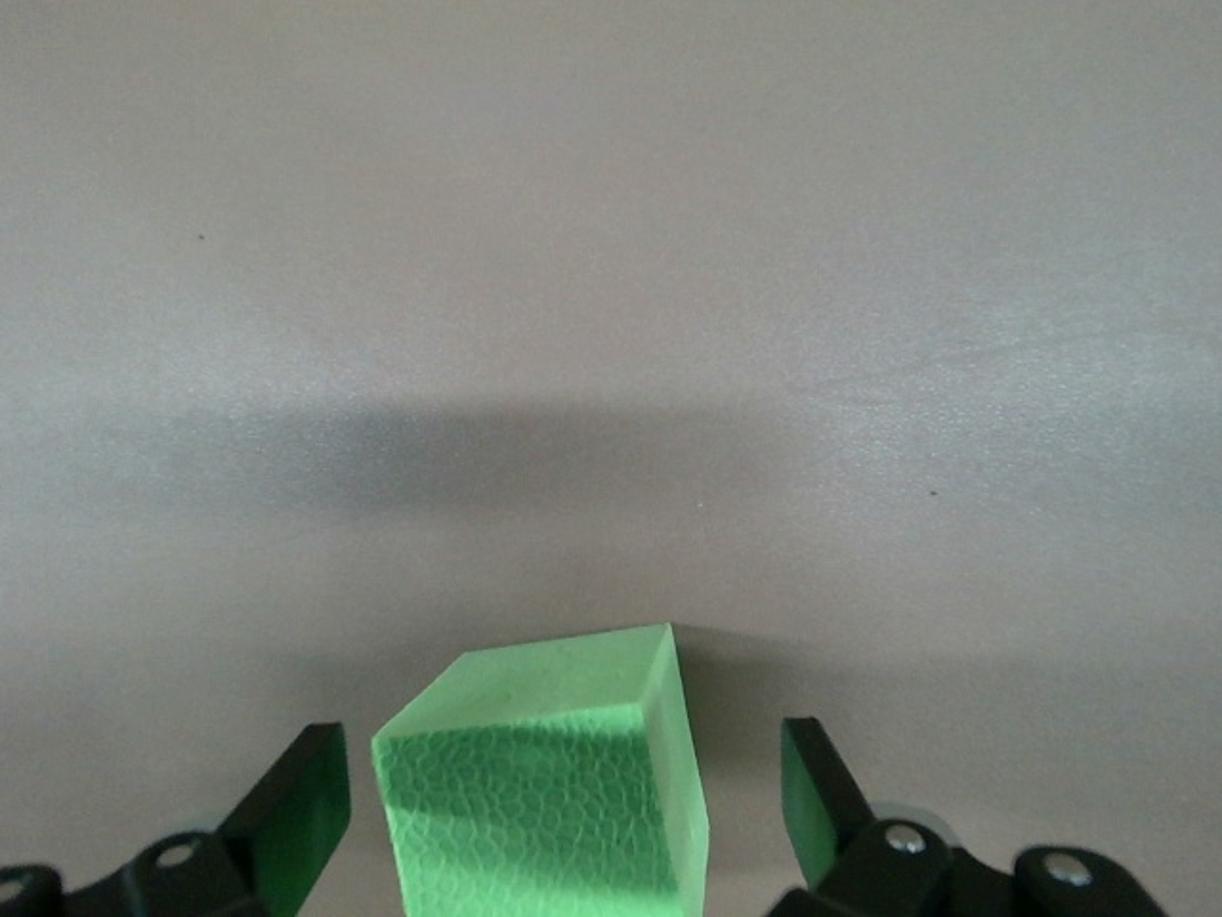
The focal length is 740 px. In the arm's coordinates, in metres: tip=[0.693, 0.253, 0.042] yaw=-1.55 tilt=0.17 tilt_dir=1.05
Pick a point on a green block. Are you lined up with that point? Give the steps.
Green block: at (541, 782)
Where the gripper would land: (567, 730)
Offset right in the picture ≈ -0.002 m
Offset up in the picture ≈ -0.004 m
Picture right, in the arm's axes = (cos(yaw), sin(yaw)) = (cos(-1.55), sin(-1.55)) = (0.021, -1.000)
Picture up, in the arm's axes = (-sin(yaw), cos(yaw)) = (1.000, 0.021)
Move = offset right × picture right + offset up × picture up = -0.002 × (0.021, -1.000) + (-0.004) × (1.000, 0.021) = (-0.004, 0.002) m
New position = tip + move = (0.693, 0.253) + (-0.004, 0.002) = (0.689, 0.255) m
Length of the move = √((-0.004)² + 0.002²) = 0.004 m
Lined up (within 0.02 m)? 0.004 < 0.02, so yes
